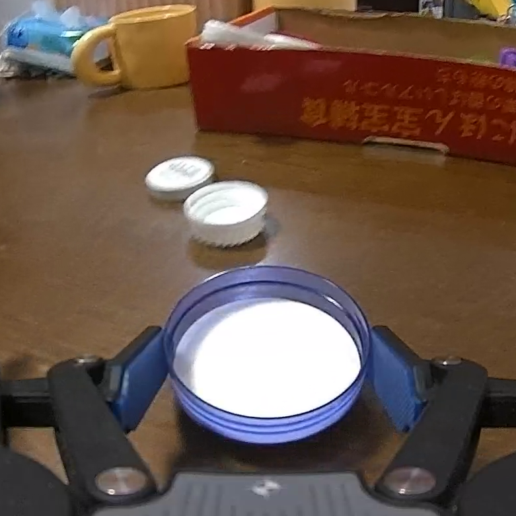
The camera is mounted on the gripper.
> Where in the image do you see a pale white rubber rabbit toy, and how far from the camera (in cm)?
I can't answer that: there isn't a pale white rubber rabbit toy in the photo.
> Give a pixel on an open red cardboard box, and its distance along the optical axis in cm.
<398, 113>, 32 cm
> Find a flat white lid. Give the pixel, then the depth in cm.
<178, 178>, 29 cm
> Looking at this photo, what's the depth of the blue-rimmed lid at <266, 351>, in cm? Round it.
About 15 cm.
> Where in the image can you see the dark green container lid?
No dark green container lid in view, so I can't say.
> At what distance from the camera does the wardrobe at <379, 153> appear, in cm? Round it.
I can't see the wardrobe here.
